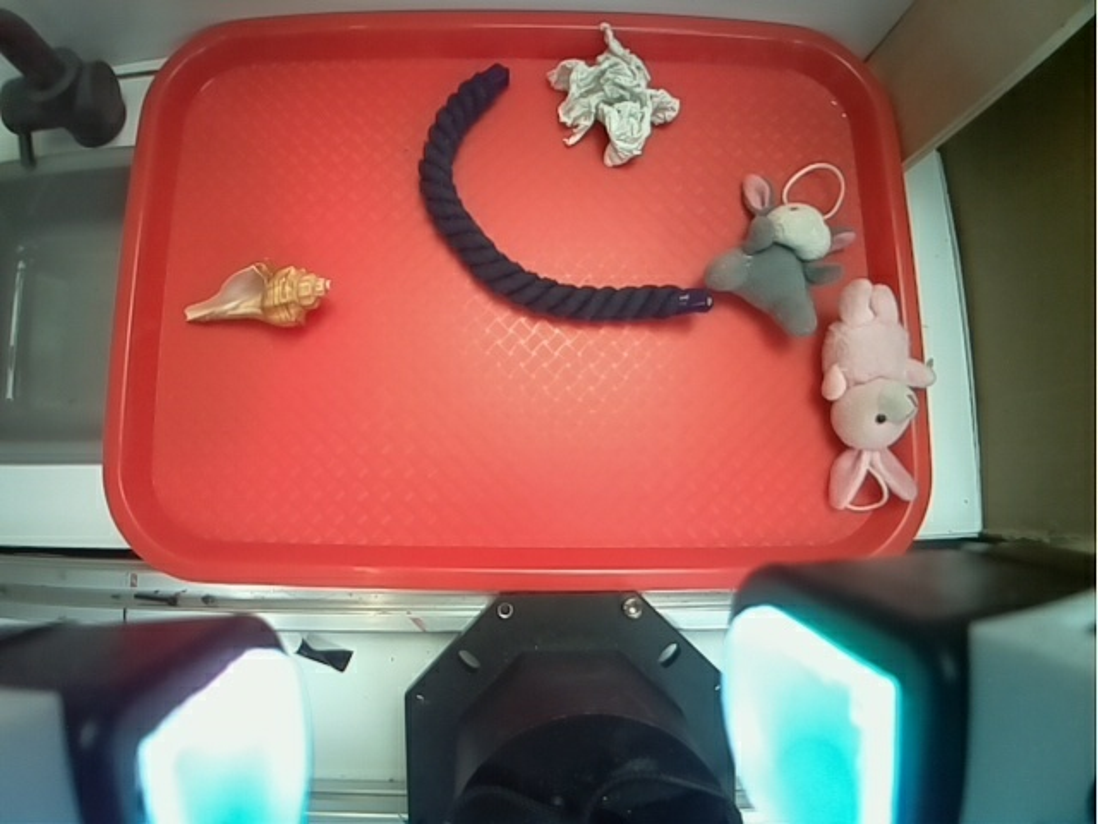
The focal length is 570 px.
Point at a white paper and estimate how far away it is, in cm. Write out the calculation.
Location: (616, 102)
Endpoints: (565, 60), (644, 146)
Apparent span = sqrt((644 - 565)**2 + (146 - 60)**2) = 117 px
Actual span ~ 6.6 cm
Distance = focal length * actual span / apparent span = 570 * 6.6 / 117 = 32.2 cm
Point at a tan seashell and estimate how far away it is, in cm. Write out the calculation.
Location: (263, 297)
Endpoints: (255, 320), (258, 263)
Apparent span = sqrt((258 - 255)**2 + (320 - 263)**2) = 57 px
Actual span ~ 2.9 cm
Distance = focal length * actual span / apparent span = 570 * 2.9 / 57 = 29.0 cm
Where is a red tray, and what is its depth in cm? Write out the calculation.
Location: (174, 517)
Endpoints: (117, 301), (915, 301)
Apparent span = 915 - 117 = 798 px
Actual span ~ 42.0 cm
Distance = focal length * actual span / apparent span = 570 * 42.0 / 798 = 30.0 cm
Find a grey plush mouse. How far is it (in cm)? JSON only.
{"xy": [772, 265], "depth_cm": 27.3}
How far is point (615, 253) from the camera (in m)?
0.302
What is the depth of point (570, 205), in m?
0.304
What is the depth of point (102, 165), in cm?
31.4
